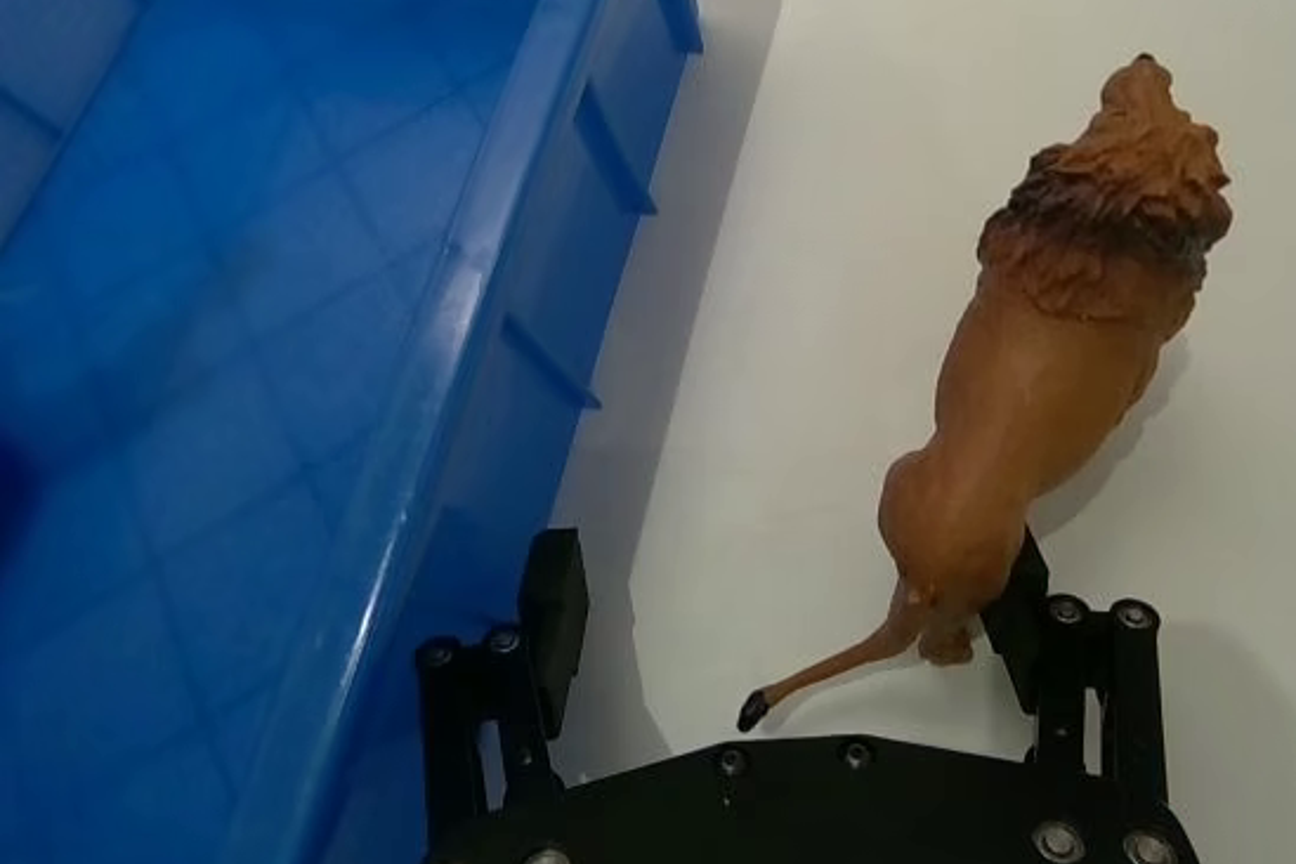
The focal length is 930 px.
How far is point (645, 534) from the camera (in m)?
0.197
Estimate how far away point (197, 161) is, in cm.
24.6
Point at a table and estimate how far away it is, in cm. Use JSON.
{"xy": [900, 24], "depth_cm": 23.8}
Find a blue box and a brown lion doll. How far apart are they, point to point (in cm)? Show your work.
Blue box: at (485, 310), depth ~ 14.3 cm
Brown lion doll: at (1063, 334), depth ~ 14.8 cm
Difference in the image plane ~ 9.1 cm
Depth difference = 14.8 - 14.3 = 0.5 cm
Total distance = sqrt(difference in the image plane**2 + depth difference**2) = sqrt(9.1**2 + 0.5**2) = 9.1 cm
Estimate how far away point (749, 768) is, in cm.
10.9
